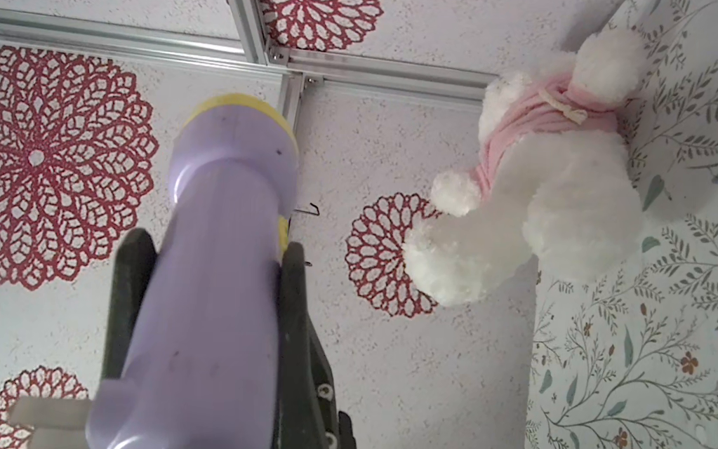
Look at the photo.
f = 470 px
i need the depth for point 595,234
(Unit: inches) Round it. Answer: Approx. 13 inches
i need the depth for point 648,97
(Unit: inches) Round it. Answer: Approx. 17 inches
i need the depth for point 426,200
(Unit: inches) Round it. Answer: Approx. 28 inches
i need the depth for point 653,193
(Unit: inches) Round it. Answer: Approx. 16 inches
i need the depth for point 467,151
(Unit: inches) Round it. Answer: Approx. 28 inches
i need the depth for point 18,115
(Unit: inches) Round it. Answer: Approx. 28 inches
